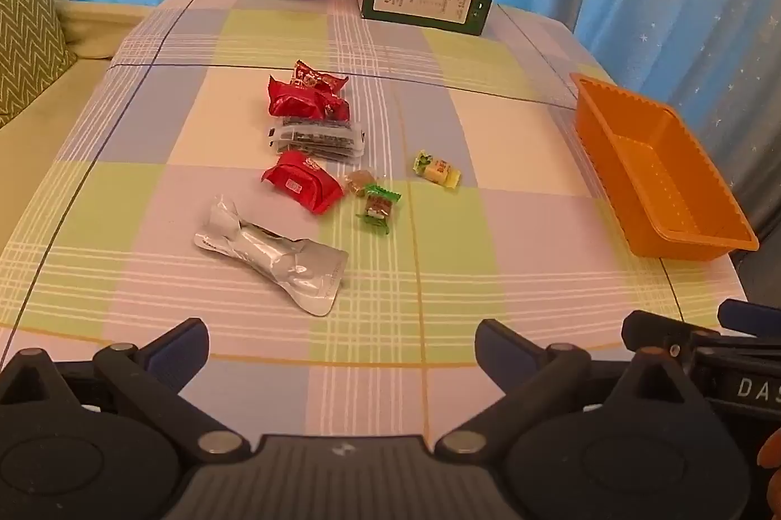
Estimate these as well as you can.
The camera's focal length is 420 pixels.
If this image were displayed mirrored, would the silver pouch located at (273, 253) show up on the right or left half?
Right
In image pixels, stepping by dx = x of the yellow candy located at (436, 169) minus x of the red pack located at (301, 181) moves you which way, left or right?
Right
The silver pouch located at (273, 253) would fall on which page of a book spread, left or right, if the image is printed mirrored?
Right
